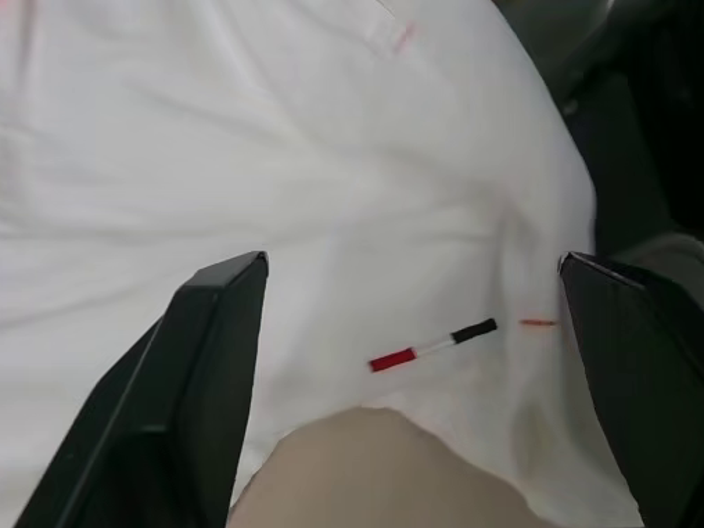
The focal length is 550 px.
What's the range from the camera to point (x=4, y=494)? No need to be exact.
It's roughly 0.20m from the lens.

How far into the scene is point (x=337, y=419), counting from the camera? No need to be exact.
It's about 0.19m away.

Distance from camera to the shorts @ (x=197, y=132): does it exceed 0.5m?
Nope

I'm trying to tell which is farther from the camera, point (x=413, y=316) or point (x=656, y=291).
Point (x=413, y=316) is the more distant one.

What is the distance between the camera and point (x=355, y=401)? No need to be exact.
Somewhere near 0.19m.

